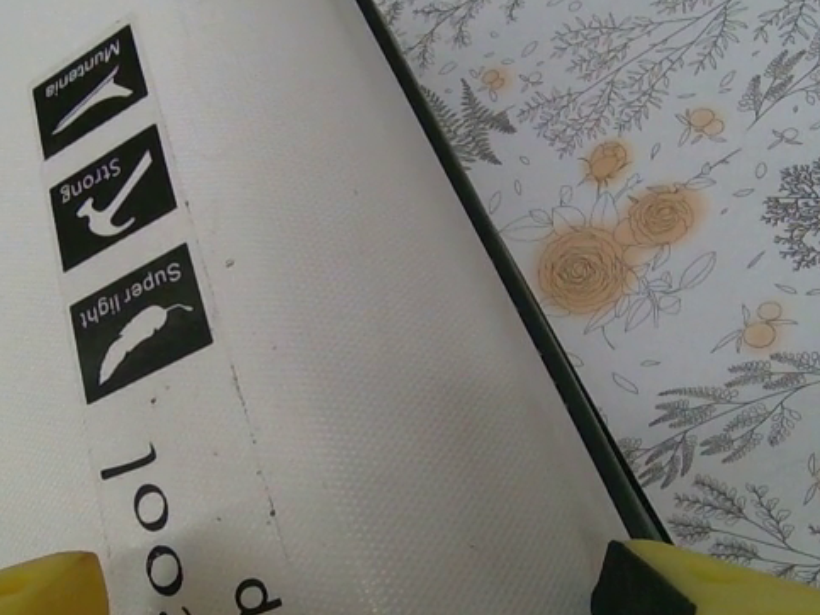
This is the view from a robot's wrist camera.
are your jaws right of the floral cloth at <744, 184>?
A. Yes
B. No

B

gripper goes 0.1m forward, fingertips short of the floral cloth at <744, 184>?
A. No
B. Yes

B

